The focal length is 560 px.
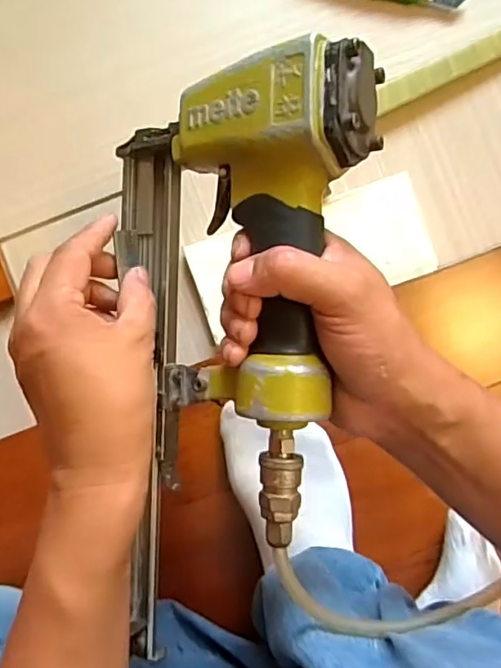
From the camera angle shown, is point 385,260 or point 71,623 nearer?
point 71,623

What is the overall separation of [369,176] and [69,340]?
0.374m

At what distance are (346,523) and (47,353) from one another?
1.148 feet

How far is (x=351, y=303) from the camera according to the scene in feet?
0.865

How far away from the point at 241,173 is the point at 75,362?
0.135 m

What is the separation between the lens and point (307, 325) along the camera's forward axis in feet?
0.943

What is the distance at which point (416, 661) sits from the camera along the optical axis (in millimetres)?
246

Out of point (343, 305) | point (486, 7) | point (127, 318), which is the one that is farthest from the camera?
point (486, 7)

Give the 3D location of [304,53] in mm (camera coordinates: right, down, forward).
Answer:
(26, -135, 265)

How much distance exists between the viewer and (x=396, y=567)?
0.539 meters

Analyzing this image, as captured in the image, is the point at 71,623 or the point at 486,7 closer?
the point at 71,623

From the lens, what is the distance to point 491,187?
0.552 m

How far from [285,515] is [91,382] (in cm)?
12.3

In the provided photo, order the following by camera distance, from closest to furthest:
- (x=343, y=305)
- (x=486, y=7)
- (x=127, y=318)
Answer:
1. (x=343, y=305)
2. (x=127, y=318)
3. (x=486, y=7)

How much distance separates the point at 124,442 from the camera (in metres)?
0.276

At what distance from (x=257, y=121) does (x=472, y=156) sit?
352 mm

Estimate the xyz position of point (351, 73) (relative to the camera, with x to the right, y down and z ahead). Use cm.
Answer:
(4.8, -12.5, 26.6)

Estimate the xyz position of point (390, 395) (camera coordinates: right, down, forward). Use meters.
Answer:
(0.069, 0.030, 0.279)

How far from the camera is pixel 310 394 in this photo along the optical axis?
0.952ft

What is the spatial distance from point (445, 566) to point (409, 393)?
0.289 metres

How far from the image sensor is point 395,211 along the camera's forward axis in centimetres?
53.7

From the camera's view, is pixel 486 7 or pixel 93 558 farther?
pixel 486 7

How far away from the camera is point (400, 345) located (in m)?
0.276
